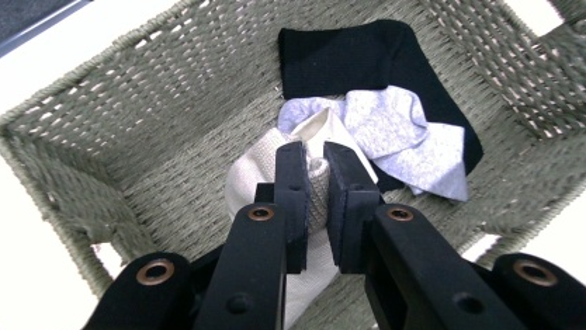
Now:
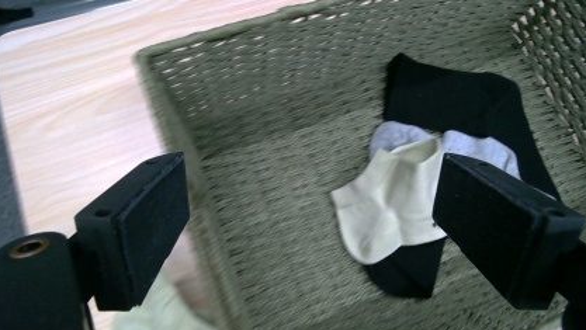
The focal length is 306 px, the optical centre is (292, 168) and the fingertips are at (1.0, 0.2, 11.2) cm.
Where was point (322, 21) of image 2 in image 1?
[169, 35]
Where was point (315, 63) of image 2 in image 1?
[194, 69]
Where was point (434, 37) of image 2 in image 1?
[311, 2]
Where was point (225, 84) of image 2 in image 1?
[109, 119]
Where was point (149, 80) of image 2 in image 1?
[8, 151]
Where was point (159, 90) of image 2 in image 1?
[30, 152]
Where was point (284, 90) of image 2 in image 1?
[180, 101]
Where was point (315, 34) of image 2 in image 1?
[171, 47]
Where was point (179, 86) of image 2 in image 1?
[59, 137]
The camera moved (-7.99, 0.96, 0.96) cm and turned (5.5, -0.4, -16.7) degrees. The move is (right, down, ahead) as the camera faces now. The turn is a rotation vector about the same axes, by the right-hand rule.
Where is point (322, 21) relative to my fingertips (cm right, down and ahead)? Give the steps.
Match in image 1: (169, 35)
Lens distortion: small
With the camera's turn undone = (169, 35) rotated by (-5.5, 0.4, 16.7) degrees = (214, 41)
Parallax in x = 214 - 322 = -108 px
Pixels from centre = 214 - 292 = -78 px
Depth = (focal length * move right - pixels from centre * move ahead) / parallax = (306 * (-7.99) - (-78) * 0.96) / (-108) = (-2444.94 - (-74.88)) / (-108) = -2370.06 / (-108) = 21.9 cm
Right of the camera = (x - centre x) * depth / focal length = (322 - 292) * 21.9 / 306 = 2.1 cm
Down from the camera = (y - centre y) * depth / focal length = (21 - 168) * 21.9 / 306 = -10.5 cm
Offset = (right, down, depth) - fingertips = (2.1, -10.5, 21.9) - (1.0, 0.2, 11.2) = (1.1, -10.7, 10.7) cm
Is that point where the fingertips would close? no
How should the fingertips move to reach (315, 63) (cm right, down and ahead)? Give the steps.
Match in image 1: (194, 69)
Lens distortion: small
With the camera's turn undone = (194, 69) rotated by (-5.5, 0.4, 16.7) degrees = (227, 78)
Parallax in x = 227 - 315 = -88 px
Pixels from centre = 227 - 292 = -65 px
Depth = (focal length * move right - pixels from centre * move ahead) / parallax = (306 * (-7.99) - (-65) * 0.96) / (-88) = (-2444.94 - (-62.4)) / (-88) = -2382.54 / (-88) = 27.1 cm
Right of the camera = (x - centre x) * depth / focal length = (315 - 292) * 27.1 / 306 = 2.0 cm
Down from the camera = (y - centre y) * depth / focal length = (63 - 168) * 27.1 / 306 = -9.3 cm
Offset = (right, down, depth) - fingertips = (2.0, -9.3, 27.1) - (1.0, 0.2, 11.2) = (1.0, -9.5, 15.9) cm
Is that point where the fingertips would close? no
